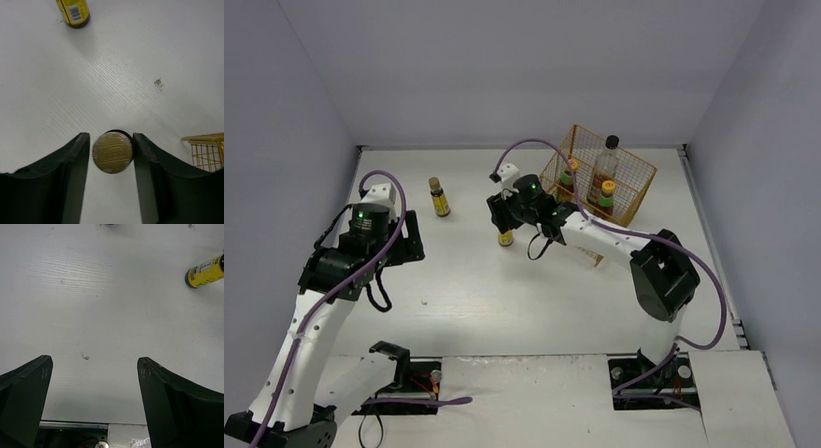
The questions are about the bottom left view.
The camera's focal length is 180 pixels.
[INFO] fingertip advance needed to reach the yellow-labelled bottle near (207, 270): 8.4 inches
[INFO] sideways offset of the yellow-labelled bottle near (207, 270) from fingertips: 7.6 inches right
